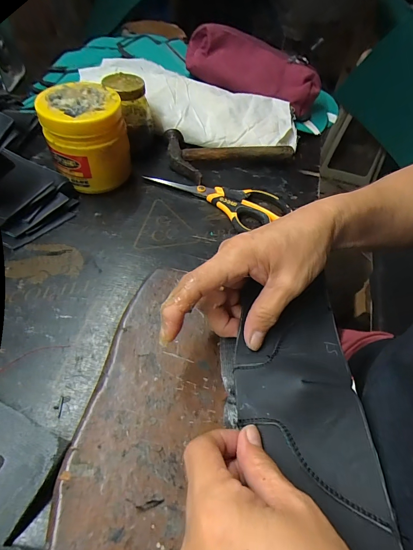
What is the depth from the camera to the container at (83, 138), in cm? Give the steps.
Opposite edges: (84, 82), (84, 194)
True size across the view ≈ 13.9 cm
Size in pixels = 194 − 82 = 112 px
Focal length ≈ 310 px
Depth = focal length × true size ÷ size in pixels = 310 × 13.9 ÷ 112 = 38.5 cm
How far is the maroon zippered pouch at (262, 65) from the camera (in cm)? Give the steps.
Opposite edges: (188, 42), (319, 93)
True size across the view ≈ 23.9 cm
Size in pixels = √((319 − 188)² + (93 − 42)²) = 141 px
Depth = focal length × true size ÷ size in pixels = 310 × 23.9 ÷ 141 = 52.5 cm
